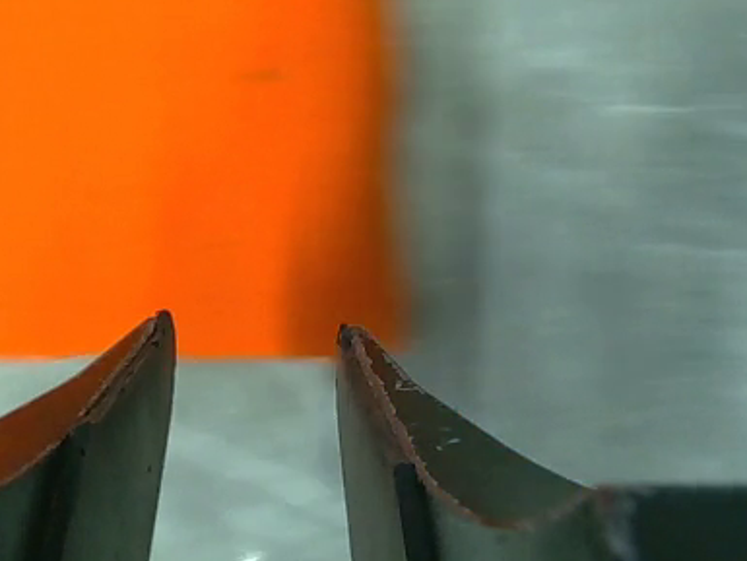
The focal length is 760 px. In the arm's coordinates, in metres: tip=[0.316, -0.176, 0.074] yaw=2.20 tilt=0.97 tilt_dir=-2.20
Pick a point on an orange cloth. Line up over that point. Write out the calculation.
Orange cloth: at (35, 72)
Where the gripper would land: (361, 321)
Offset right in the image ≈ -0.108 m
Offset up in the image ≈ 0.076 m
Image right, in the arm's axes = (cos(yaw), sin(yaw)) = (cos(2.20), sin(2.20)) = (-0.589, 0.808)
Image up, in the arm's axes = (-sin(yaw), cos(yaw)) = (-0.808, -0.589)
Move = offset right × image right + offset up × image up = -0.108 × (-0.589, 0.808) + 0.076 × (-0.808, -0.589) = (0.002, -0.132) m
Target = tip + move = (0.316, -0.176) + (0.002, -0.132) = (0.318, -0.308) m
Length of the move = √(0.002² + (-0.132)²) = 0.132 m
Lined up already (within 0.02 m)? 0.132 ≥ 0.02, so no
